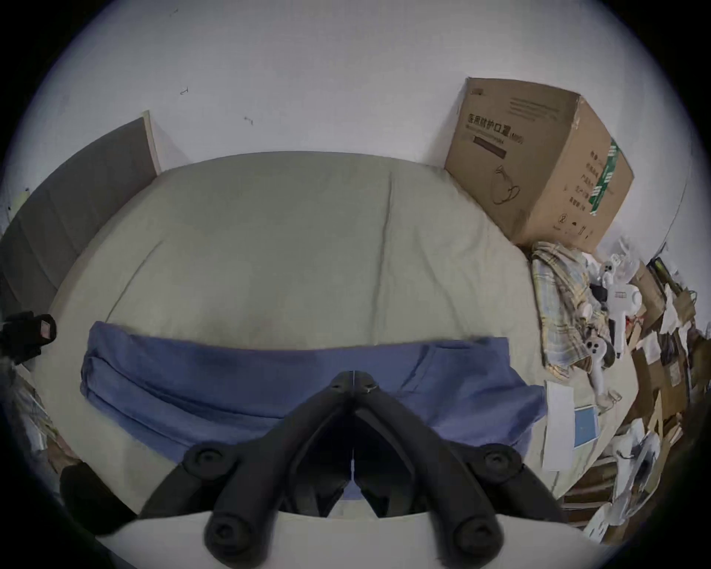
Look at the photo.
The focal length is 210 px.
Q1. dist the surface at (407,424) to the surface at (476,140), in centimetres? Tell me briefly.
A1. Roughly 93.7cm.

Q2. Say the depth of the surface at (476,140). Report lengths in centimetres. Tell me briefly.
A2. 60.8cm from the camera.

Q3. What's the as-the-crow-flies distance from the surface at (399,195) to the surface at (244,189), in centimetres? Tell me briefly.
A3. Approximately 44.3cm.

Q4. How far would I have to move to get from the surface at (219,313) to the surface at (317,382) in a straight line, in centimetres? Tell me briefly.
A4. Just about 16.9cm.

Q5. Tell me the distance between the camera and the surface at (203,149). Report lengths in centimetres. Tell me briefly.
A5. Close to 70.4cm.

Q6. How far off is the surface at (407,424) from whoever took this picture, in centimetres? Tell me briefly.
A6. Roughly 6.2cm.

